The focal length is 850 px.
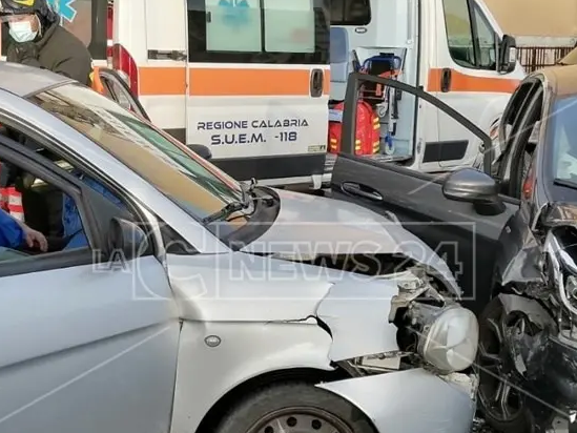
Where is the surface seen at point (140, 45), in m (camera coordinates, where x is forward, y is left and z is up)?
(6.91, 1.19, 1.36)

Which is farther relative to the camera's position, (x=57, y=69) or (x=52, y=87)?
(x=57, y=69)

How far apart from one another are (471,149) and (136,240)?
7.64 m

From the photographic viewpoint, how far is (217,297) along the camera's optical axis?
271cm

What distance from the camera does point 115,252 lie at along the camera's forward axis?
2642mm

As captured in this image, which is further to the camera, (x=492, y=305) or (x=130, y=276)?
(x=492, y=305)

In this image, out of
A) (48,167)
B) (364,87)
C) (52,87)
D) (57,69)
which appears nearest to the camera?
(48,167)

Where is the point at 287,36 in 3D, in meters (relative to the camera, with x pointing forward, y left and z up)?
(7.89, 0.01, 1.64)

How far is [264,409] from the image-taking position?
9.20 ft

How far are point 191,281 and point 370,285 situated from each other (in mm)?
605

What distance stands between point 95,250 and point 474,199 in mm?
2099

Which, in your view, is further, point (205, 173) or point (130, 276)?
point (205, 173)

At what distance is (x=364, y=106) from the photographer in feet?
29.7

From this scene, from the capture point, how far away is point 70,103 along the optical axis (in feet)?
10.6

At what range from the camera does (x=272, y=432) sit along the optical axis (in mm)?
2851

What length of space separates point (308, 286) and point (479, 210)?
1.96 meters

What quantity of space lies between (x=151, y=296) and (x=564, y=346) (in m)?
1.55

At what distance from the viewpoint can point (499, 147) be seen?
503cm

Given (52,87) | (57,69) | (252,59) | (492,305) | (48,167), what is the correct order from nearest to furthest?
(48,167), (52,87), (492,305), (57,69), (252,59)

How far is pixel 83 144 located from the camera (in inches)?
111

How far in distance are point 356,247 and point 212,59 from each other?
4.56 m

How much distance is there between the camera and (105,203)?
2692 millimetres

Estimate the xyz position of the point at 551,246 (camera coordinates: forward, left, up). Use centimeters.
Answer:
(339, -105, -12)
